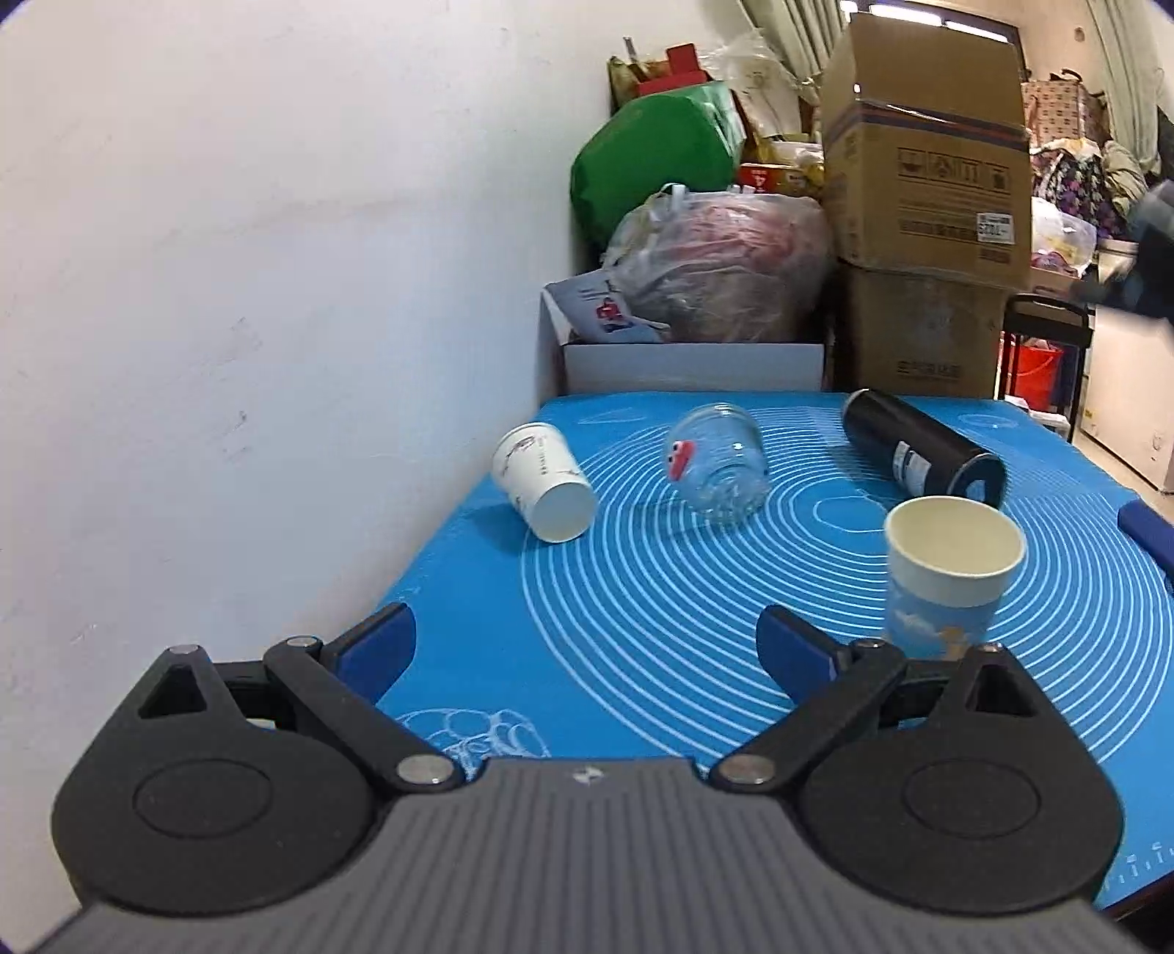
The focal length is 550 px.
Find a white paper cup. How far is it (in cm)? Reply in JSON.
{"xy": [547, 483], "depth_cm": 37.7}
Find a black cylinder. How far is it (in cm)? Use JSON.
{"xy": [920, 452], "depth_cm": 37.4}
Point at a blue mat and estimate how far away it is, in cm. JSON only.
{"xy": [660, 630], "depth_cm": 30.3}
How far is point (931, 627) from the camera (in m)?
0.195
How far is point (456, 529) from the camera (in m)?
0.429
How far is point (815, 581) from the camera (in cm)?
32.7
